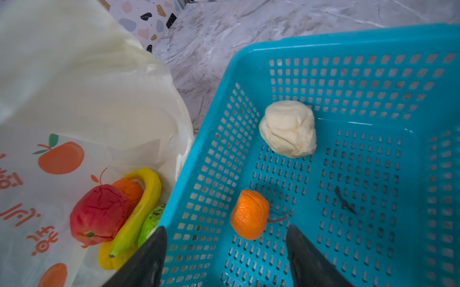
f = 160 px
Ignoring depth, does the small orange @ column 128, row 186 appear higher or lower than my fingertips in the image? higher
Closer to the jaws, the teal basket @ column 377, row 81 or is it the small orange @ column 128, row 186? teal basket
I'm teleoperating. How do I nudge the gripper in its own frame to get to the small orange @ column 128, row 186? left 0.171 m, then down 0.108 m, then forward 0.163 m
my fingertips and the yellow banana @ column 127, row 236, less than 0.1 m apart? no
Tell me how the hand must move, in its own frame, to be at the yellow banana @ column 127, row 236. left 0.134 m, then down 0.120 m, then forward 0.082 m
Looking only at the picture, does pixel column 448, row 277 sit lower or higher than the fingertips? lower
